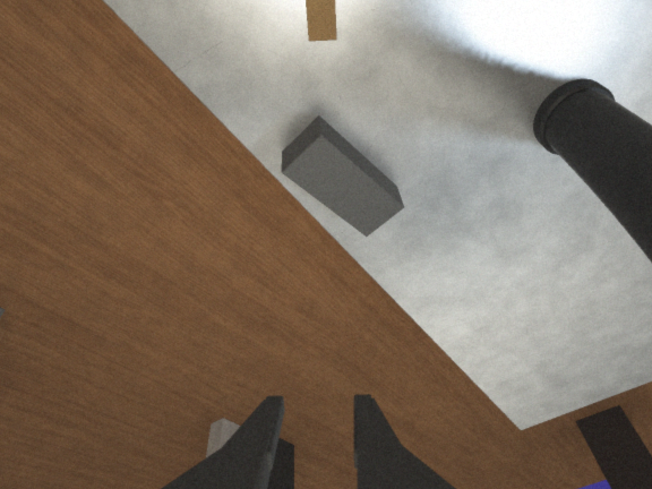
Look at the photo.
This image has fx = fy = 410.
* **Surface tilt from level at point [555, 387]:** 0 deg
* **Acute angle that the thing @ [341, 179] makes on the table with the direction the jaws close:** 48 deg
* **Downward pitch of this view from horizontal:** 48 deg
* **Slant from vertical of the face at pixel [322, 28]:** 90 deg
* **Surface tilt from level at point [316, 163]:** 0 deg
